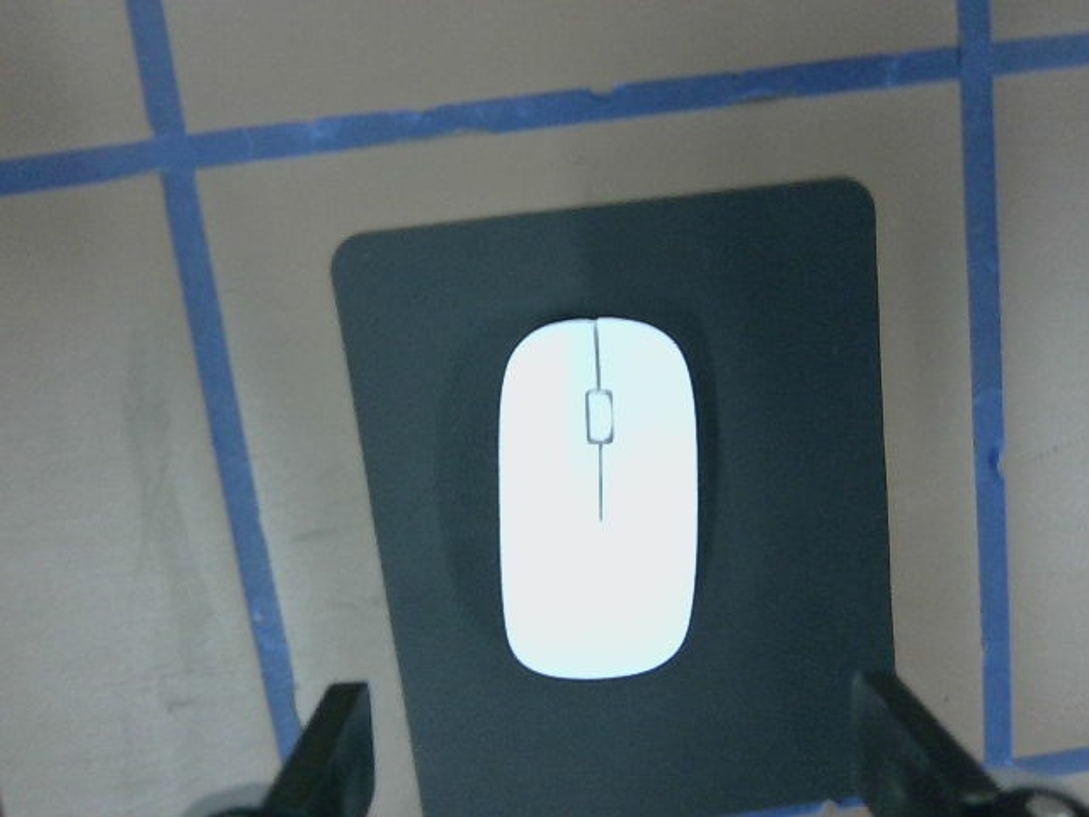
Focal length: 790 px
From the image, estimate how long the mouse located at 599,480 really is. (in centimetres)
11.3cm
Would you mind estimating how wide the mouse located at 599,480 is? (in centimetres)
6.0cm
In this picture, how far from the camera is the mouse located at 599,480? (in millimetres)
238mm
